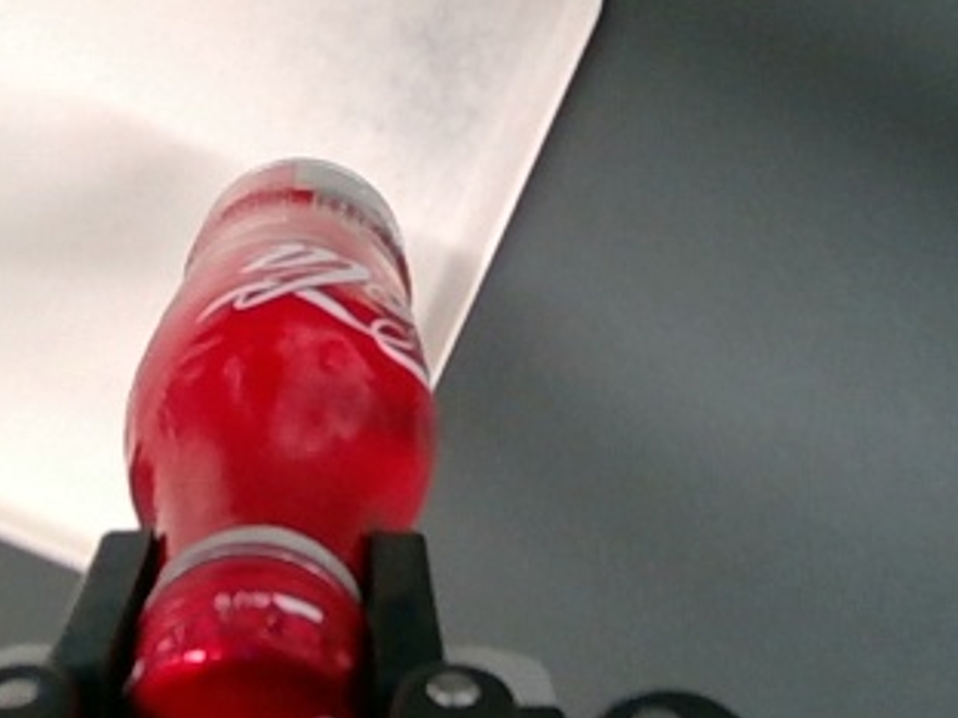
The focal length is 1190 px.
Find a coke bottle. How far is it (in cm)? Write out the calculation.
Pixel: (280, 412)
Endpoints: (133, 509), (422, 509)
Apparent size = 422 − 133 = 289 px
True size ≈ 4.0 cm
Distance from the camera = focal length × true size ÷ apparent size = 1190 × 4.0 ÷ 289 = 16.5 cm
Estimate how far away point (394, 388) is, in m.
0.170
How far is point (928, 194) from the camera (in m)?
0.394
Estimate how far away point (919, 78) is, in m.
0.390
